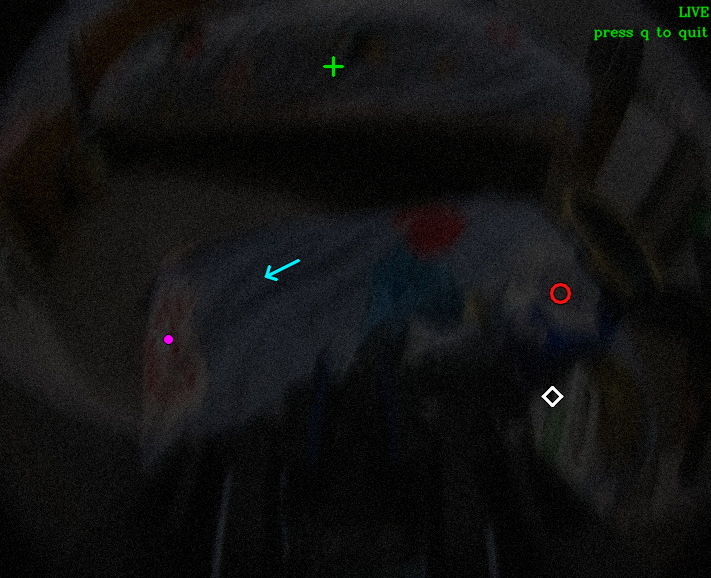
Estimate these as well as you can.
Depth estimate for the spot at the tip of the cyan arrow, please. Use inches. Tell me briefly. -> Close to 9.1 inches.
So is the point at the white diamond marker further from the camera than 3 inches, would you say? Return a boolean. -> True
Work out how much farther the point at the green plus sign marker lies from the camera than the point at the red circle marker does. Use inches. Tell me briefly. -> Around 9.8 inches deeper.
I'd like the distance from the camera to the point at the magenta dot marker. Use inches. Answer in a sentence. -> That's 7.7 inches.
